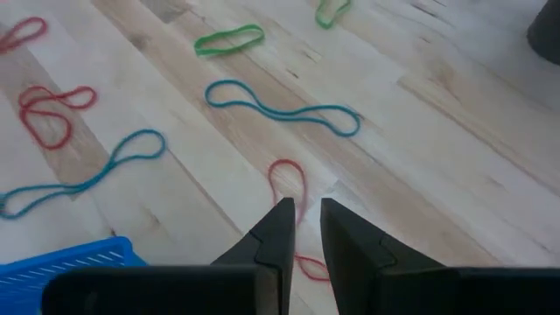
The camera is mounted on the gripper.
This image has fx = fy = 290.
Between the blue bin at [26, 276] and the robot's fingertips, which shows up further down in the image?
The blue bin at [26, 276].

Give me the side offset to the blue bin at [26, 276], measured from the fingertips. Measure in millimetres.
Left: 172 mm.

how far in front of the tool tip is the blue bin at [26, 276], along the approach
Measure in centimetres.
4.5 cm.

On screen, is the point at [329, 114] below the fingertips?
No.

